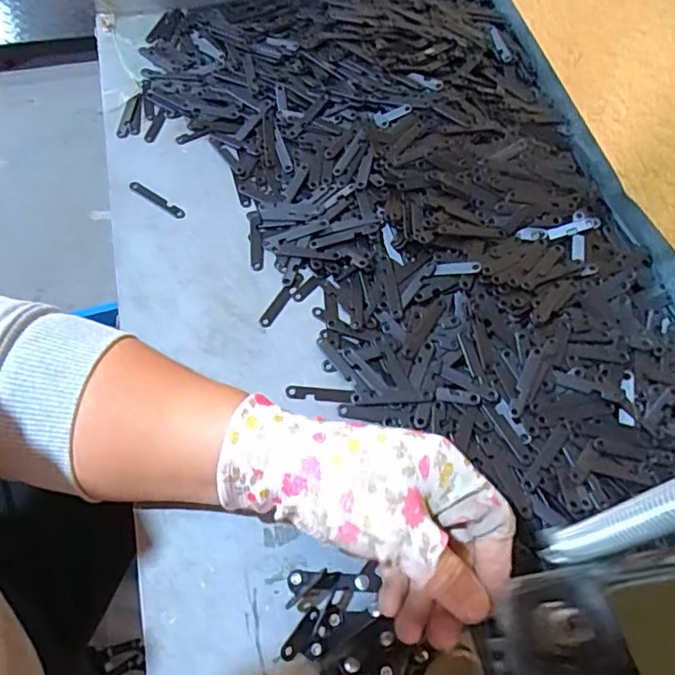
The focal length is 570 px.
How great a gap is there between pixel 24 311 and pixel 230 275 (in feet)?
0.486

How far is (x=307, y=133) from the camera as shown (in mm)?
464

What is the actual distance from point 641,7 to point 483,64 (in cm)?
103.2

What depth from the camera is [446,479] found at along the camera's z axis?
0.931ft

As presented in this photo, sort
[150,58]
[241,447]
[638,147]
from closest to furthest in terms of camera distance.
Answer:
[241,447] < [150,58] < [638,147]

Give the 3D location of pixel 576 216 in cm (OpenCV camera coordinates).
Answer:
(17.4, -9.0, 43.6)

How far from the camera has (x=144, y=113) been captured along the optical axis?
0.469 m

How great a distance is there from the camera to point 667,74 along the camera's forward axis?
49.93 inches

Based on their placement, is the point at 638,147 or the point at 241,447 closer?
the point at 241,447

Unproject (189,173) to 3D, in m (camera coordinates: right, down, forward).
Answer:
(-0.120, -0.134, 0.447)

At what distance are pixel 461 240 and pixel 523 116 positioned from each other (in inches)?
5.89

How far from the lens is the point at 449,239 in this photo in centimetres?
42.3

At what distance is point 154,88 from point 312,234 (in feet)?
0.700

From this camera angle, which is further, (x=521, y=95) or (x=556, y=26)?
(x=556, y=26)

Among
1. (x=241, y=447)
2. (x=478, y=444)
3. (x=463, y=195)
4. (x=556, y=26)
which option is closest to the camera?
(x=241, y=447)

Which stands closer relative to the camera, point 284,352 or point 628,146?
point 284,352

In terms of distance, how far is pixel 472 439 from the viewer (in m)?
0.374

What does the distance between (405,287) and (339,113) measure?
0.171 m

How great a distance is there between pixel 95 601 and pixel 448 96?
0.531 m

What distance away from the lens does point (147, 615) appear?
0.993 ft

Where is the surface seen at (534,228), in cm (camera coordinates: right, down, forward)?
(14.3, -8.1, 43.2)

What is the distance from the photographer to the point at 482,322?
1.318 ft

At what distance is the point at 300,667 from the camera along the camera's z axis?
30.8 cm
